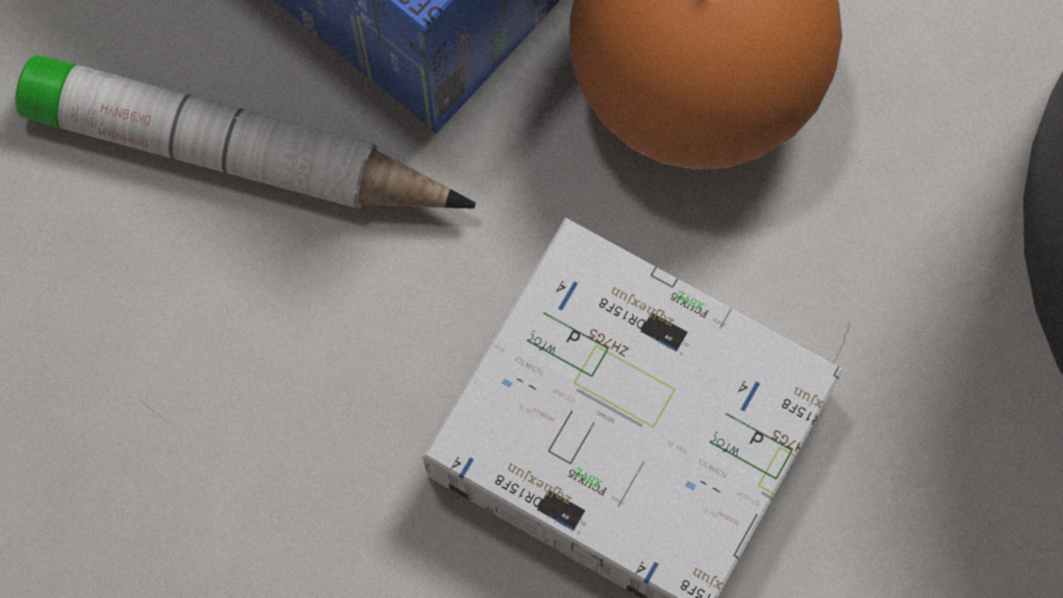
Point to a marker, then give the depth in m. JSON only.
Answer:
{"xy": [222, 137], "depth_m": 0.637}

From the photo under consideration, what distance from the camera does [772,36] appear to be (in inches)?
23.42

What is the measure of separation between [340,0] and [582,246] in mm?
94

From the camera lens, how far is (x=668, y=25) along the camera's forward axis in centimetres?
59.3

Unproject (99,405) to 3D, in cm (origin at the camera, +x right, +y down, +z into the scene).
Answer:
(-12.1, 3.0, 63.5)

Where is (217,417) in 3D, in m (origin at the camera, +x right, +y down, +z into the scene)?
(-0.088, 0.033, 0.634)

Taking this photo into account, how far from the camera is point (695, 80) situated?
0.595 metres

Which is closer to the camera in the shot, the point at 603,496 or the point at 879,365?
the point at 603,496

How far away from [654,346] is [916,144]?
10.7 centimetres

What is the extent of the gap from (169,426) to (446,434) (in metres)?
0.084

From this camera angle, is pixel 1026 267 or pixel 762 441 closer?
pixel 762 441

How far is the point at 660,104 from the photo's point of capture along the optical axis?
600 millimetres

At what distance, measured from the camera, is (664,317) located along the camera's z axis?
24.06 inches

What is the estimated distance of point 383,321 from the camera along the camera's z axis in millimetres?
641

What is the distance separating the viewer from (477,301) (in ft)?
2.109

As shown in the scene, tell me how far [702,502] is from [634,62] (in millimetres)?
117

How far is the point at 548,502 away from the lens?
0.598 meters
